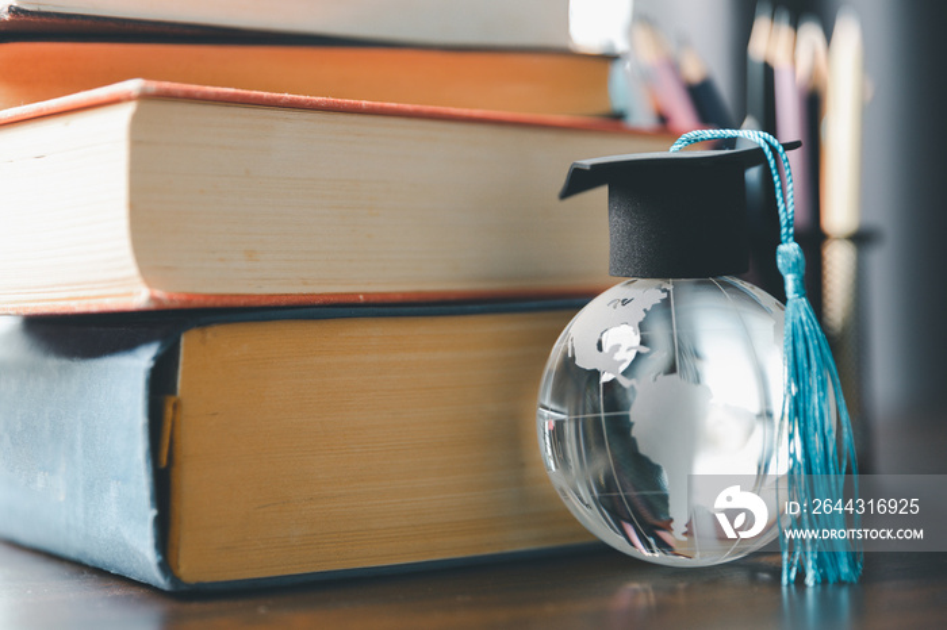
what's the real distance the black mortarboard located at (673, 211) to the glass globe located at (670, 418) 1.7 inches
At what distance from the camera does the black mortarboard located at (673, 211) appear? Estimated at 13.1 inches.
Determine whether the glass globe located at (670, 418) is positioned at a distance of less than 29 inches from the camera. yes
Camera distance of the point at (622, 353)? The point at (622, 353) sits about 12.9 inches away.
